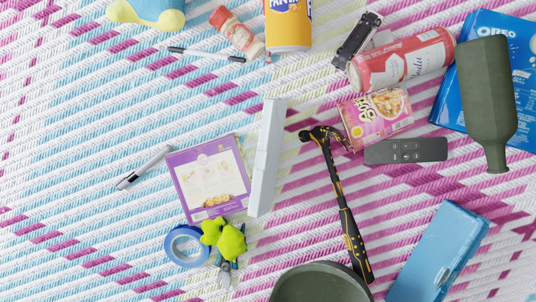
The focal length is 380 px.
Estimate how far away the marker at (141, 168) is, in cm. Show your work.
Opposite edges: (117, 188), (171, 146)
True size across the line of sight ≈ 13.7 cm
Apparent size = sqrt((171 - 117)^2 + (188 - 146)^2) = 68 px
Distance = focal length * true size / apparent size = 380 * 13.7 / 68 = 76.6 cm
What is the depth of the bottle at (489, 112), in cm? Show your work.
Opposite edges: (479, 37), (498, 173)
True size across the line of sight ≈ 21.1 cm
Apparent size = sqrt((498 - 479)^2 + (173 - 37)^2) = 137 px
Distance = focal length * true size / apparent size = 380 * 21.1 / 137 = 58.5 cm
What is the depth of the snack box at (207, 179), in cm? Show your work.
Opposite edges: (176, 191), (247, 167)
True size across the line of sight ≈ 14.3 cm
Apparent size = sqrt((247 - 176)^2 + (191 - 167)^2) = 75 px
Distance = focal length * true size / apparent size = 380 * 14.3 / 75 = 72.5 cm
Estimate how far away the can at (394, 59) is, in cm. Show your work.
Opposite edges: (347, 78), (455, 41)
True size across the line of sight ≈ 18.8 cm
Apparent size = sqrt((455 - 347)^2 + (78 - 41)^2) = 114 px
Distance = focal length * true size / apparent size = 380 * 18.8 / 114 = 62.7 cm
